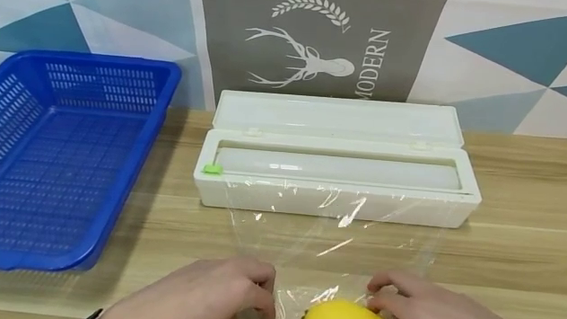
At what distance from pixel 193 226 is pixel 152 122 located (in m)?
0.157

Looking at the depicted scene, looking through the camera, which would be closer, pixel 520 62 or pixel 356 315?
pixel 356 315

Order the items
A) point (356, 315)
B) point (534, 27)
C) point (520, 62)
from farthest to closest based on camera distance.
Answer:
point (520, 62) → point (534, 27) → point (356, 315)

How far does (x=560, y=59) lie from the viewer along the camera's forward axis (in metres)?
0.524

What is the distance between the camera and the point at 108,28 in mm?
567

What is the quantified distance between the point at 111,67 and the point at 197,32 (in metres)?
0.167

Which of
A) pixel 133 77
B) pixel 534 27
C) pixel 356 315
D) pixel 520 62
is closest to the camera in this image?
pixel 356 315

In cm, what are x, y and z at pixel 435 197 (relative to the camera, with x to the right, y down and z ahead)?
(17.7, 4.8, 50.1)

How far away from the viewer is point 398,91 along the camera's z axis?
606mm

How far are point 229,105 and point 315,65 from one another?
13.6 cm

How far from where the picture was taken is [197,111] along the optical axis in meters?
0.690

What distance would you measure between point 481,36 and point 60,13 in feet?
1.872

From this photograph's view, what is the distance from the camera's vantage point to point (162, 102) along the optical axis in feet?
1.789

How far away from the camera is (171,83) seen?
57.0cm

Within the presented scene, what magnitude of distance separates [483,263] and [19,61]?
0.703 metres

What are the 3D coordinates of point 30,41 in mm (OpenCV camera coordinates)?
(-376, -193, 596)

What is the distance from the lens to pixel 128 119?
0.654m

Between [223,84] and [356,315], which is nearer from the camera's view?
[356,315]

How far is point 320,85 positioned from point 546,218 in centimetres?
36.0

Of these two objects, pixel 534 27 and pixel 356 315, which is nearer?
pixel 356 315

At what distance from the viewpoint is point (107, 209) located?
0.443m

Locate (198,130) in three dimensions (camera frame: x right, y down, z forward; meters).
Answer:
(-0.136, -0.052, 0.663)

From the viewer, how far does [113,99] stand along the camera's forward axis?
2.146 feet
